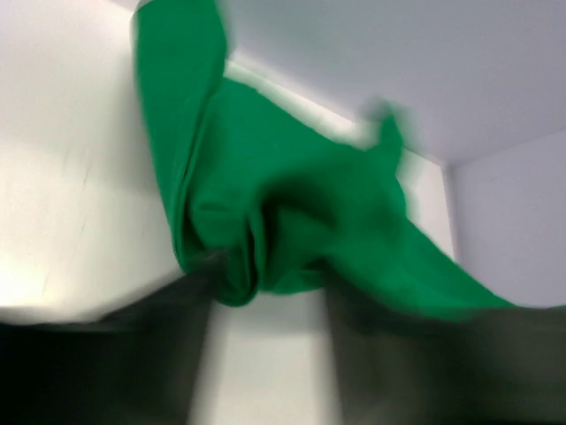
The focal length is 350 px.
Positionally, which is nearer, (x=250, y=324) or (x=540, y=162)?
(x=250, y=324)

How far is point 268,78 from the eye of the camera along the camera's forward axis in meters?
0.586

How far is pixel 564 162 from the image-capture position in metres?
0.720

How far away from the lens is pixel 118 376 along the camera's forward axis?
0.199 ft

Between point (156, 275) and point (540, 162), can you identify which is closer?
point (156, 275)

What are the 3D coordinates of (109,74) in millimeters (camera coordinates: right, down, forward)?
(-215, -174, 426)

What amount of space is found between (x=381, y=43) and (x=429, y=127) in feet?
0.930

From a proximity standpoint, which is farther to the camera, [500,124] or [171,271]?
[500,124]

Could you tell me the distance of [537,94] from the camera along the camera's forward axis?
620mm

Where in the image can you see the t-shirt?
[265,221]

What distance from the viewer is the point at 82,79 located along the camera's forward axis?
405 millimetres

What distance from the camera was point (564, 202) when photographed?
0.709 meters

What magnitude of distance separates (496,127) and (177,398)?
0.834 m

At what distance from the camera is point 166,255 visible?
419mm

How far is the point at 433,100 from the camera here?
25.75 inches

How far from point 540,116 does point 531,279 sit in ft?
1.108

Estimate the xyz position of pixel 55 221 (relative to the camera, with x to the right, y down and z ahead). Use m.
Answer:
(-0.237, 0.006, 0.358)

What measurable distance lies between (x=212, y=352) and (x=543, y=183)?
76.3cm
